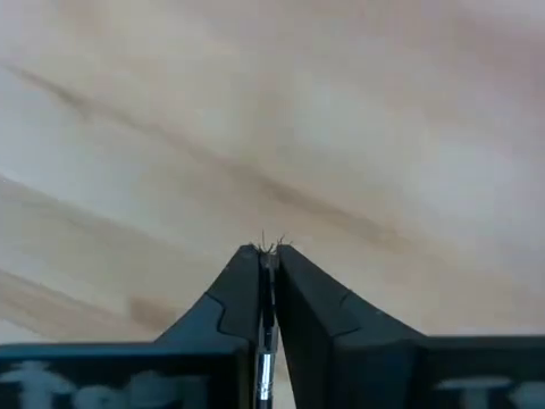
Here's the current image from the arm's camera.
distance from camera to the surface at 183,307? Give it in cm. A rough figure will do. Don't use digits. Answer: Seventeen centimetres.
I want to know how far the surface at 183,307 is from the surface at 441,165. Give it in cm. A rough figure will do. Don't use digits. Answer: Thirteen centimetres.
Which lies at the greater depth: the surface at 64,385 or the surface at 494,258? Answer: The surface at 494,258.
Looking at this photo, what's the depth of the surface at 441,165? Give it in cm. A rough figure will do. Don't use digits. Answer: Sixteen centimetres.
